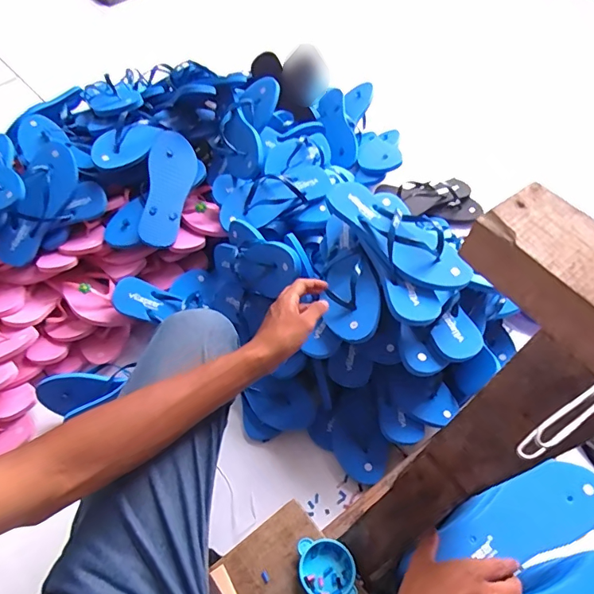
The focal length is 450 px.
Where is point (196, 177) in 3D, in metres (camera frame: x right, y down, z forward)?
(-0.195, -0.226, 0.877)

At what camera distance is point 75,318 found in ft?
2.663

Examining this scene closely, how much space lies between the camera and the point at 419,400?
73.0cm

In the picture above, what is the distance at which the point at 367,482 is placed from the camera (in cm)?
70.8

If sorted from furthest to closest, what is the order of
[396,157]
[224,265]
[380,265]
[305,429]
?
[396,157]
[224,265]
[305,429]
[380,265]

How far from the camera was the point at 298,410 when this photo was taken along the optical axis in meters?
0.752

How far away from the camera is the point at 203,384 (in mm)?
470

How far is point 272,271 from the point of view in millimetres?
735

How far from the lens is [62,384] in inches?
29.18

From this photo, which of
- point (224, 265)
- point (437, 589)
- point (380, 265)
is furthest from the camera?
point (224, 265)

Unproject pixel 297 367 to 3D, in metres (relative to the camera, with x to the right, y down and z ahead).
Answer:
(0.001, 0.119, 0.737)

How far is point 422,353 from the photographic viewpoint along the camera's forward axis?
0.668 m

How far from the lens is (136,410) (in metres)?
0.433

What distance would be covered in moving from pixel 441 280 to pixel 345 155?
1.880ft

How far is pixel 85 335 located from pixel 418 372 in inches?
22.69

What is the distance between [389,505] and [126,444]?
328mm

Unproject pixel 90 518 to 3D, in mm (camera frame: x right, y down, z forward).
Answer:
(-216, 233, 446)

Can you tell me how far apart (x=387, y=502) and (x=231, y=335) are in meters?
0.284

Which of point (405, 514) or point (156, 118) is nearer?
point (405, 514)

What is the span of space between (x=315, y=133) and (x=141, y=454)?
847 mm

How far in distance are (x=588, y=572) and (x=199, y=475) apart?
454 millimetres

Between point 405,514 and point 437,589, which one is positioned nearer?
point 437,589

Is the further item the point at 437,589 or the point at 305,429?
the point at 305,429
